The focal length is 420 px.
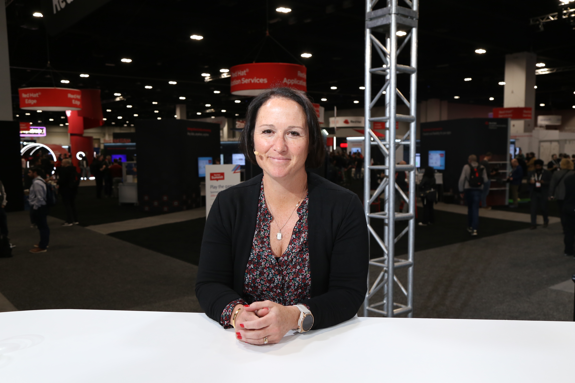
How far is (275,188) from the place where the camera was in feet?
4.62

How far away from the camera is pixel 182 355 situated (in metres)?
1.02

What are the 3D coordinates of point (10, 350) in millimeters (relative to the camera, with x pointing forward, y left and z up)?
(1061, 702, -402)

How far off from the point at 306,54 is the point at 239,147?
455 inches

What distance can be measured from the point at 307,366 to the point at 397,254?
5494 mm

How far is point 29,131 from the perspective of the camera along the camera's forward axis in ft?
77.0

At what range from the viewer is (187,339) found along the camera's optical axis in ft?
3.63

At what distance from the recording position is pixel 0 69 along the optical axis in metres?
9.53

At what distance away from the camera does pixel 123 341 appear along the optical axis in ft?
3.62

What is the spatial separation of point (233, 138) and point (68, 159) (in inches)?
512

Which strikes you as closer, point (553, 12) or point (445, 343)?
point (445, 343)

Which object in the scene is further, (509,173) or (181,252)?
(509,173)

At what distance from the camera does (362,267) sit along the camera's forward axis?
1319 millimetres

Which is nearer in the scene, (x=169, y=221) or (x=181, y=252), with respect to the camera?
(x=181, y=252)

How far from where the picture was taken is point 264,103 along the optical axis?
1.32m

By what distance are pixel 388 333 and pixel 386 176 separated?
93.3 inches

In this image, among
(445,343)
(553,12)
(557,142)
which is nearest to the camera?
(445,343)

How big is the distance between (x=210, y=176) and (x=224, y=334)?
16.0ft

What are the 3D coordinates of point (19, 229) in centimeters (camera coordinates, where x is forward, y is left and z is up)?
(829, 531, -75)

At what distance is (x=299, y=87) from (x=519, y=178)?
701 centimetres

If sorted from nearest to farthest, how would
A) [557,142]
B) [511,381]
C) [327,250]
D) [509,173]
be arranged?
[511,381] → [327,250] → [509,173] → [557,142]

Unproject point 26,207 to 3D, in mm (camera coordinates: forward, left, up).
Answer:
(10898, 6787, -409)

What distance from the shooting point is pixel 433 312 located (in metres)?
3.92
